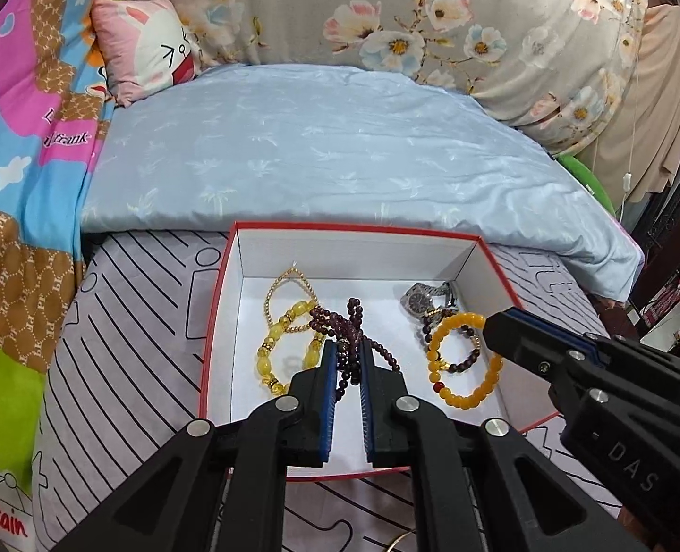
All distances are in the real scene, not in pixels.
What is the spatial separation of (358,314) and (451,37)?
107.8 cm

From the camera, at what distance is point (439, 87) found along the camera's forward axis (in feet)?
2.904

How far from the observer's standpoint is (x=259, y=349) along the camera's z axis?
213 mm

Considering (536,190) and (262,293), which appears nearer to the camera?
(262,293)

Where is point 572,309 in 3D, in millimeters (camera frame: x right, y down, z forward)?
(317, 47, 303)

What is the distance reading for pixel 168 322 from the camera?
8.49 inches

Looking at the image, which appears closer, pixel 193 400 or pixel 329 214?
pixel 193 400

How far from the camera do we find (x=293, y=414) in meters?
0.075

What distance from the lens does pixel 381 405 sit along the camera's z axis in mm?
80

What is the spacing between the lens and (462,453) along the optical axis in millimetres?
63

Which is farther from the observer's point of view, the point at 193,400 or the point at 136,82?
the point at 136,82

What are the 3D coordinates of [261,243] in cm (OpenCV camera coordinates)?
(-6.6, -2.7, 23.7)

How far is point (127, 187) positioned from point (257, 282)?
0.213m

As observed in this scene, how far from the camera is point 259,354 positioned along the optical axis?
211mm

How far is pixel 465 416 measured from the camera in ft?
0.658

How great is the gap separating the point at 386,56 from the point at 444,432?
1.088 meters

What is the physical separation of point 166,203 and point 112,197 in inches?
3.35

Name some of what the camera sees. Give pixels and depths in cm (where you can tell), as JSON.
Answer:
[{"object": "dark purple bead string", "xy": [342, 327]}, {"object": "silver watch", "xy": [420, 296], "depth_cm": 25.5}, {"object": "orange bead bracelet", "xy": [484, 391]}, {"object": "gold bangle", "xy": [395, 551]}, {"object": "yellow bead bracelet", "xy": [276, 338]}, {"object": "thin gold chain", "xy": [289, 274]}]
